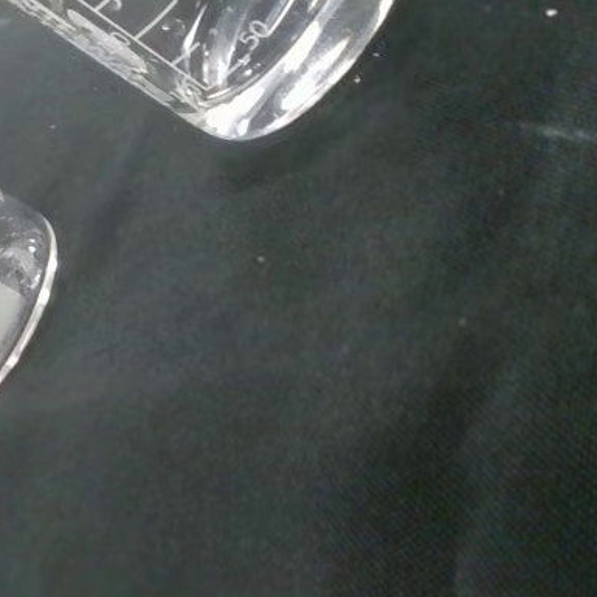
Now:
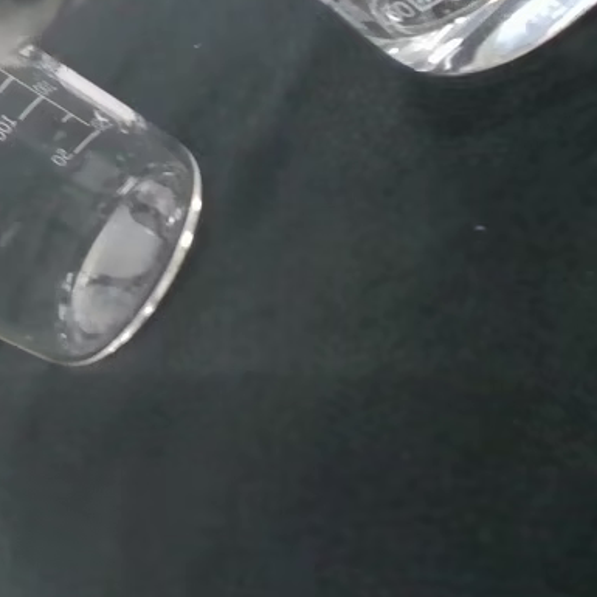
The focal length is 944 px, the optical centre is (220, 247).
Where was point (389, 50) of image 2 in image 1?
[196, 122]
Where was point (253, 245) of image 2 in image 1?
[98, 294]
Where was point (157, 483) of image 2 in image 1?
[18, 508]
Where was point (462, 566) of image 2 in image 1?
[242, 523]
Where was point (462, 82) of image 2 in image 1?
[252, 146]
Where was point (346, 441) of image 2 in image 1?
[164, 443]
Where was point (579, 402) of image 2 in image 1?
[320, 383]
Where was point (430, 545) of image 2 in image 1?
[220, 511]
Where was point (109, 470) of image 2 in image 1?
out of view
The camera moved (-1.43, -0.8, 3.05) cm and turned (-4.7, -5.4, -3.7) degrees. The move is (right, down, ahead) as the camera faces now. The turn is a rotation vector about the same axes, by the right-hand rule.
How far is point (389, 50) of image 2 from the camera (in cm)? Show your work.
In image 1: (196, 122)
Lens distortion: small
With the camera's turn undone = (196, 122) rotated by (4.7, 5.4, 3.7) degrees = (296, 43)
Parallax in x = 296 − 389 = -93 px
Pixels from centre = 296 − 220 = 76 px
Depth = (focal length × move right − pixels from centre × move ahead) / parallax = (944 × (-1.43) − 76 × 3.05) / (-93) = (-1349.92 − 231.8) / (-93) = -1581.72 / (-93) = 17.0 cm
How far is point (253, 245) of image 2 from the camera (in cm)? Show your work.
In image 1: (98, 294)
Lens distortion: small
With the camera's turn undone = (98, 294) rotated by (4.7, 5.4, 3.7) degrees = (187, 211)
Parallax in x = 187 − 253 = -66 px
Pixels from centre = 187 − 220 = -33 px
Depth = (focal length × move right − pixels from centre × move ahead) / parallax = (944 × (-1.43) − (-33) × 3.05) / (-66) = (-1349.92 − (-100.65)) / (-66) = -1249.27 / (-66) = 18.9 cm
